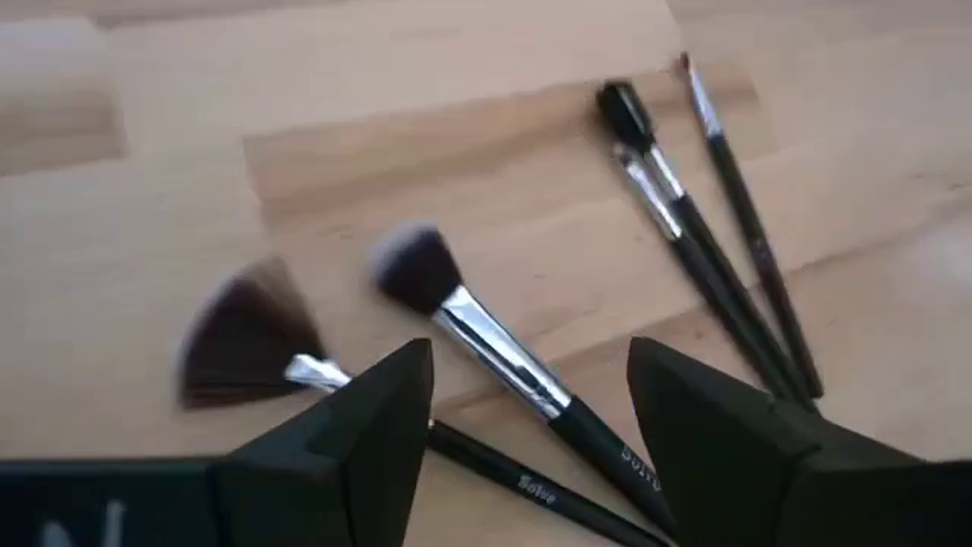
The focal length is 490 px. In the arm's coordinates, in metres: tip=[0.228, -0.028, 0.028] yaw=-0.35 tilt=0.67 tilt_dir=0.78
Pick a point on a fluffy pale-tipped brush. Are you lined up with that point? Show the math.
Fluffy pale-tipped brush: pixel (454, 312)
Where the gripper would land if lowered straight down: (480, 374)
Offset right in the picture ≈ -0.010 m
Offset up in the picture ≈ 0.018 m
Picture right, in the arm's axes = (cos(yaw), sin(yaw)) = (cos(-0.35), sin(-0.35)) = (0.939, -0.343)
Picture up, in the arm's axes = (-sin(yaw), cos(yaw)) = (0.343, 0.939)
Move = offset right · picture right + offset up · picture up = -0.010 · (0.939, -0.343) + 0.018 · (0.343, 0.939) = (-0.003, 0.020) m
Target = tip + move = (0.228, -0.028) + (-0.003, 0.020) = (0.225, -0.008) m
Distance to move = √((-0.003)² + 0.020²) = 0.02022 m
Lined up (within 0.02 m)? 0.02022 ≥ 0.02, so no
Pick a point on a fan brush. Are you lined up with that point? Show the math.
Fan brush: pixel (243, 331)
Where the gripper would land if lowered straight down: (480, 374)
Offset right in the picture ≈ -0.066 m
Offset up in the picture ≈ 0.010 m
Picture right, in the arm's axes = (cos(yaw), sin(yaw)) = (cos(-0.35), sin(-0.35)) = (0.939, -0.343)
Picture up, in the arm's axes = (-sin(yaw), cos(yaw)) = (0.343, 0.939)
Move = offset right · picture right + offset up · picture up = -0.066 · (0.939, -0.343) + 0.010 · (0.343, 0.939) = (-0.059, 0.032) m
Target = tip + move = (0.228, -0.028) + (-0.059, 0.032) = (0.169, 0.004) m
Distance to move = √((-0.059)² + 0.032²) = 0.067 m
Lined up (within 0.02 m)? 0.067 ≥ 0.02, so no
